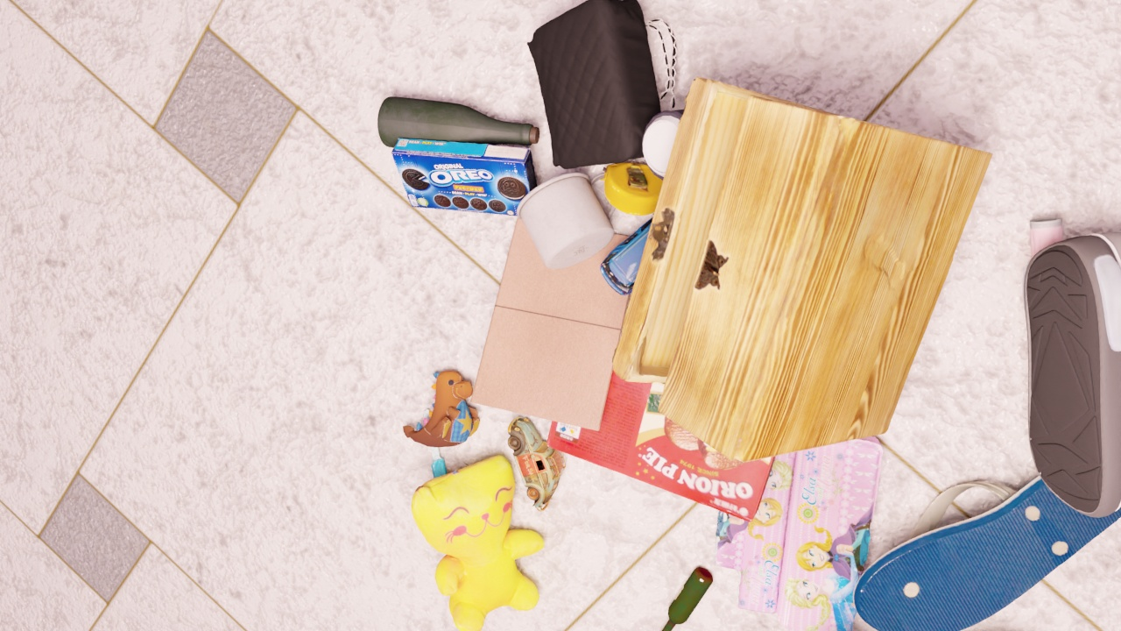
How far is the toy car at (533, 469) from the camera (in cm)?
92.9
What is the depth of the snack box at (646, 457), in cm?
86.1
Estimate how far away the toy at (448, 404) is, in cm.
95.5
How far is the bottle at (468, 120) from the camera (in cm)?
86.6
